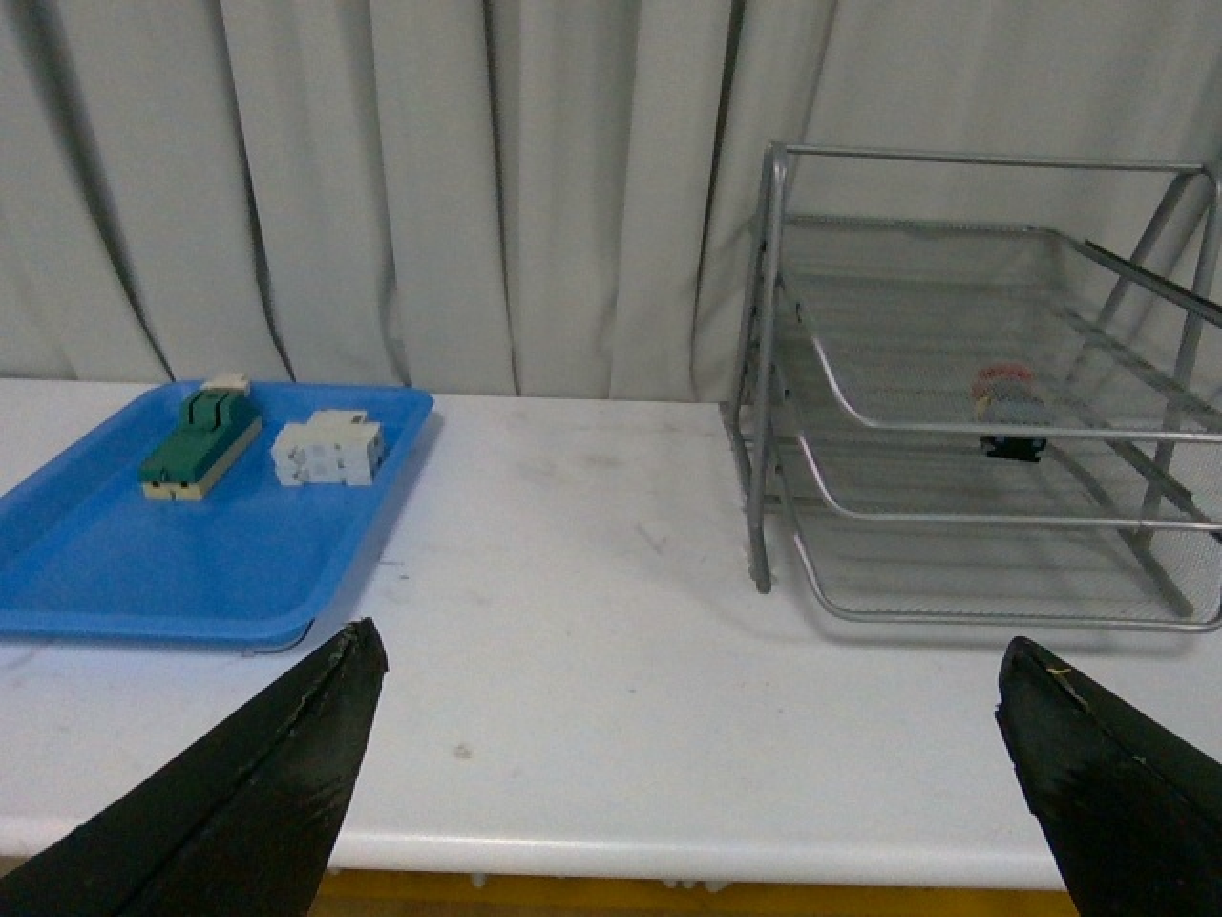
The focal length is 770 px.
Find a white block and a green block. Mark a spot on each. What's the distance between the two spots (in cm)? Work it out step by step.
White block: at (329, 451), depth ≈ 59.5 cm
Green block: at (197, 446), depth ≈ 59.7 cm
Gap across the image ≈ 10.6 cm
Depth gap = 59.7 − 59.5 = 0.2 cm
Total distance = √(gap across the image² + depth gap²) = √(10.6² + 0.2²) = 10.6 cm
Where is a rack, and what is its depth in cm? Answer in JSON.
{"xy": [955, 572], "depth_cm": 52.9}
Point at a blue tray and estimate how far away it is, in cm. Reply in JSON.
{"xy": [115, 554], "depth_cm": 52.6}
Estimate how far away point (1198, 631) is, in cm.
46.6
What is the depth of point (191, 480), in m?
0.571
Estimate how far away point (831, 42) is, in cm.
56.9
